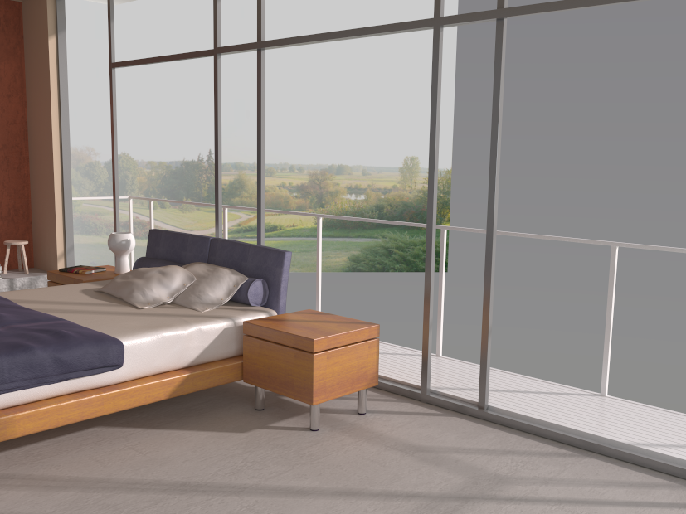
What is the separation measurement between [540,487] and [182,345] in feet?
7.05

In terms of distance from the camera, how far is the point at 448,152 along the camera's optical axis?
25.5 m

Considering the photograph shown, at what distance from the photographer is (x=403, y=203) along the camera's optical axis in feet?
83.8

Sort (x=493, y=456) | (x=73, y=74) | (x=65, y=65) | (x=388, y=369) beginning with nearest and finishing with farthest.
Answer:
(x=493, y=456) → (x=388, y=369) → (x=65, y=65) → (x=73, y=74)

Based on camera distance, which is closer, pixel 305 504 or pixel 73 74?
pixel 305 504

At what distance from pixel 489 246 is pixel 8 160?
5.92 meters

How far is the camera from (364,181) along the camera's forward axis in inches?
996

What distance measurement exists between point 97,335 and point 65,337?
0.18 meters

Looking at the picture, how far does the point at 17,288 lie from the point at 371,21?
19232 millimetres

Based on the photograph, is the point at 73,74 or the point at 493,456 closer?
the point at 493,456

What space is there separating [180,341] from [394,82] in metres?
21.8

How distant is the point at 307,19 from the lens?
2437 cm

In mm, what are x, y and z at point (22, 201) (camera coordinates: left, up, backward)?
(3525, 606, -8267)

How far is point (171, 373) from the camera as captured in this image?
430 centimetres

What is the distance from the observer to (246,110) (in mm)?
24548

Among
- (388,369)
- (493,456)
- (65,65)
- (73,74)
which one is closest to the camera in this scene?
(493,456)

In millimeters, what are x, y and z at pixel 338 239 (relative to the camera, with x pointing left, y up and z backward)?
(165, 613, -25445)

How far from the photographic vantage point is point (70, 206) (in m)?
8.03

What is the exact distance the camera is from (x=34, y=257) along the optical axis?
8.39 m

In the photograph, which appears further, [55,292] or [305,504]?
[55,292]

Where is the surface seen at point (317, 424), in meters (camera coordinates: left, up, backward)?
(0.15, -0.97, -4.24)

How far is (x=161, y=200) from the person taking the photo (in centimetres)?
810

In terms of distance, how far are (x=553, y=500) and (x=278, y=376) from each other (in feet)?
5.64
